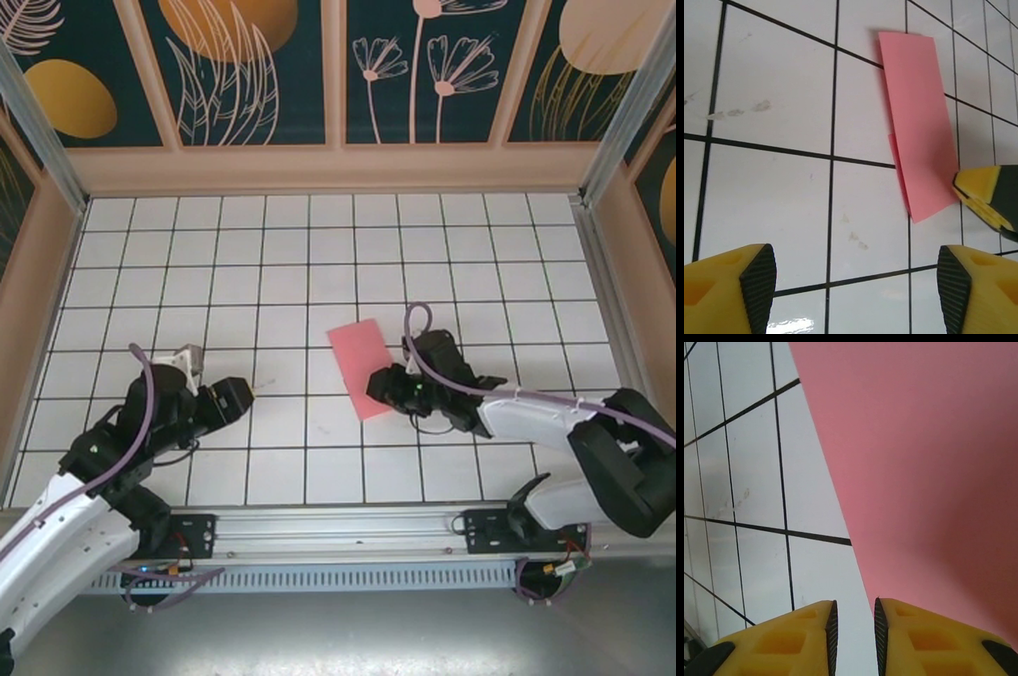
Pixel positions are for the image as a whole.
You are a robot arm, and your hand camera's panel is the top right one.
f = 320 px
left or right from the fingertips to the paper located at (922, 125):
right
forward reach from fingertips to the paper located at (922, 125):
25.6 centimetres
